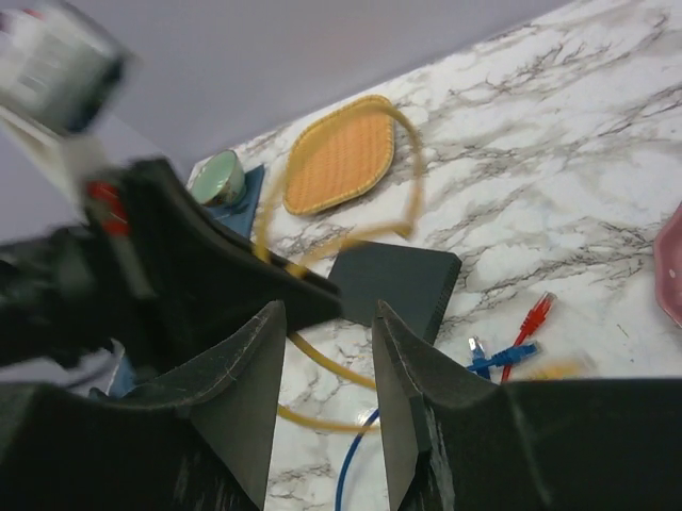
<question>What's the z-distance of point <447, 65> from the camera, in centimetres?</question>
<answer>~62.7 cm</answer>
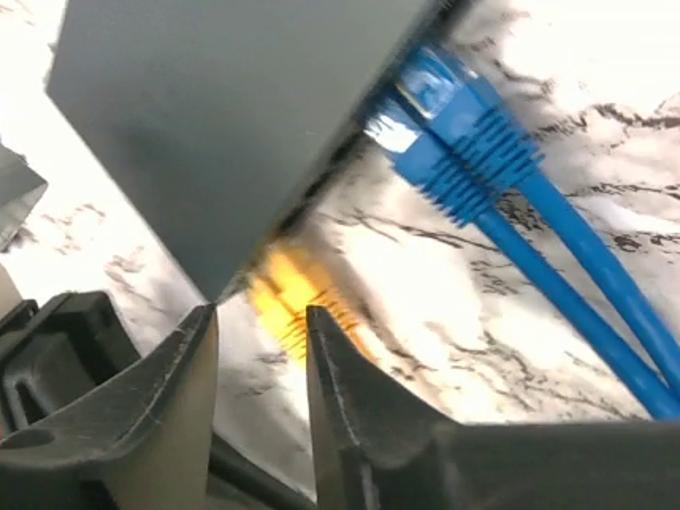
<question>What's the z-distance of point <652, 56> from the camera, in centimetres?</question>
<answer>~12.1 cm</answer>
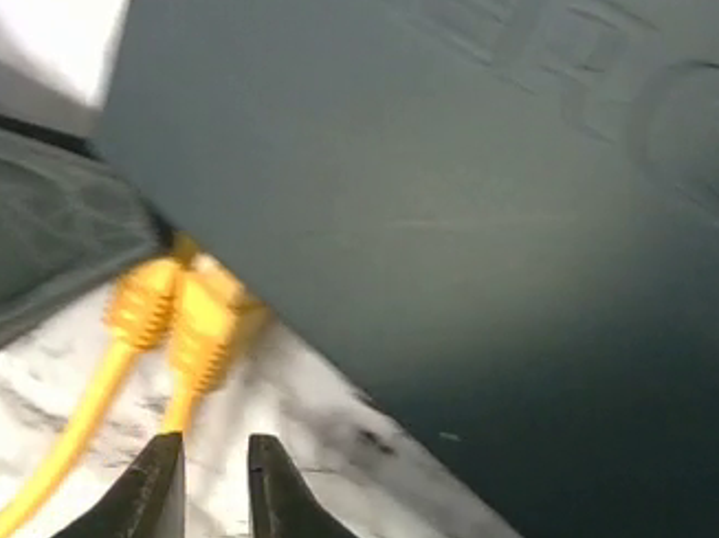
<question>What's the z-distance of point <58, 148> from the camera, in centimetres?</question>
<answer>~15.8 cm</answer>
